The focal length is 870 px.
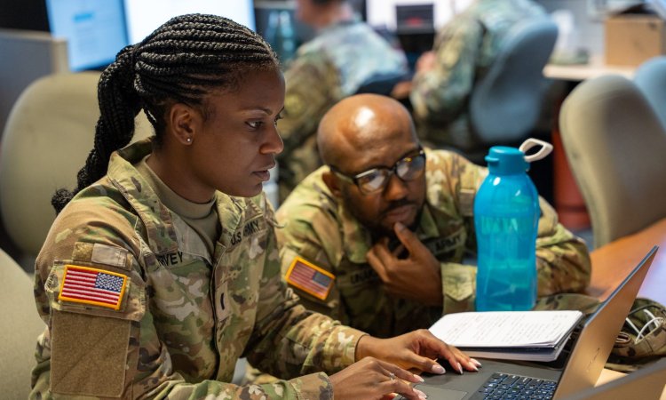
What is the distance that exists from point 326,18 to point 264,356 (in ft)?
8.53

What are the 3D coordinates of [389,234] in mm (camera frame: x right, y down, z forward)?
(117, 71, 1805)

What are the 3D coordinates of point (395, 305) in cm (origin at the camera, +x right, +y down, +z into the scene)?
(14, 23, 188)

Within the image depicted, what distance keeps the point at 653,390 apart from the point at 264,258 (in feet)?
2.35

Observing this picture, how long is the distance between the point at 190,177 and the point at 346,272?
598 millimetres

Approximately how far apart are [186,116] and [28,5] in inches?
84.0

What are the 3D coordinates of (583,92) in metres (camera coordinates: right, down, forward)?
(0.64, -0.27, 2.21)

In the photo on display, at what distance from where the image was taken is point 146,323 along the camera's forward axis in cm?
118

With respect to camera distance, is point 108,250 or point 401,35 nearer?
point 108,250

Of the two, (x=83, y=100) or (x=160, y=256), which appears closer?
(x=160, y=256)

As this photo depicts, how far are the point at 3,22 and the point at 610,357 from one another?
248 centimetres

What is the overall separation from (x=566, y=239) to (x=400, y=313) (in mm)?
383

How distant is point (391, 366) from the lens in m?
1.30

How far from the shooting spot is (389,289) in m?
1.76

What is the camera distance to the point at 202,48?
123 centimetres

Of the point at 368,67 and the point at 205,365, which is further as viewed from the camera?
the point at 368,67

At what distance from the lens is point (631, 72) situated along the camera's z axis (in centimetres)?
414

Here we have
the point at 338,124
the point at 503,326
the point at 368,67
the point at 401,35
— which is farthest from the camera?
the point at 401,35

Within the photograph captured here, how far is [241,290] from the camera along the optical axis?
1414mm

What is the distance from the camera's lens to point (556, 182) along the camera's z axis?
160 inches

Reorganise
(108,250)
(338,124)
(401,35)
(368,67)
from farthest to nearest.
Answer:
(401,35), (368,67), (338,124), (108,250)

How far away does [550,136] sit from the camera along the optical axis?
4438mm

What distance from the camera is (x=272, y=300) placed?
1.54 meters
